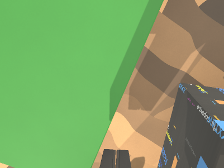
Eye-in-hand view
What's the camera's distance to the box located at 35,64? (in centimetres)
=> Depth: 11.2 centimetres.
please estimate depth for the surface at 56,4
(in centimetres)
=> Roughly 9.9 centimetres from the viewpoint.
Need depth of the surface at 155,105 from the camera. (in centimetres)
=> 14.9 centimetres or so.
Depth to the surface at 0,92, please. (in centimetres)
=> 11.9 centimetres from the camera.
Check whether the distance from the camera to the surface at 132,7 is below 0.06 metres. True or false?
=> False
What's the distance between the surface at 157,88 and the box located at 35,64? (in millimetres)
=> About 89 millimetres, straight-line.
